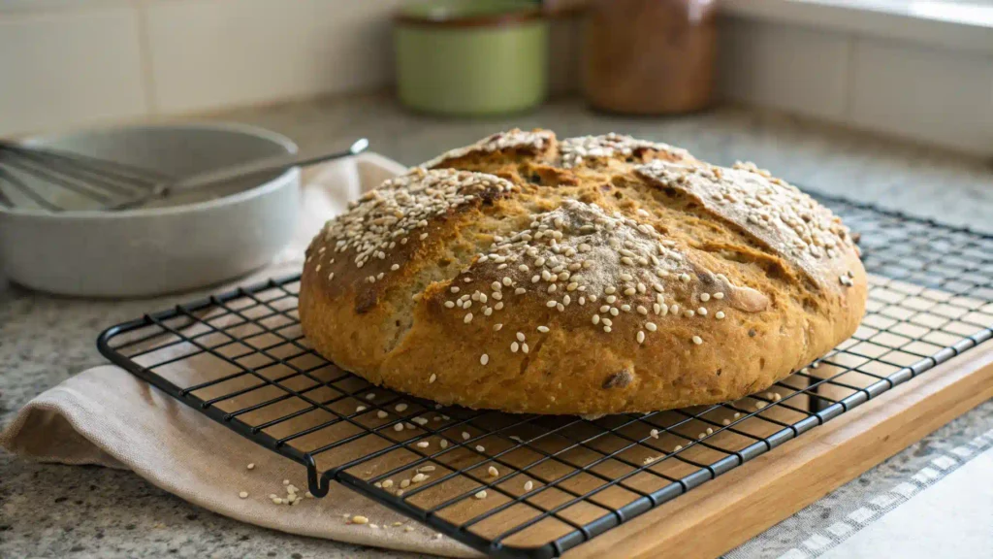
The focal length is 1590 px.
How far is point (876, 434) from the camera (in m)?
0.612
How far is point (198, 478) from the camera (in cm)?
59.6
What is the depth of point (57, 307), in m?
0.745
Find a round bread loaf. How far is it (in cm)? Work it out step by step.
Position in the image: (578, 278)
Endpoints: (304, 281), (864, 278)
Apparent size = √((864 − 304)² + (281 − 278)²) = 560 px
Actual size ≈ 22.0 cm
Depth = focal length × actual size / apparent size = 1590 × 22.0 / 560 = 62.5 cm
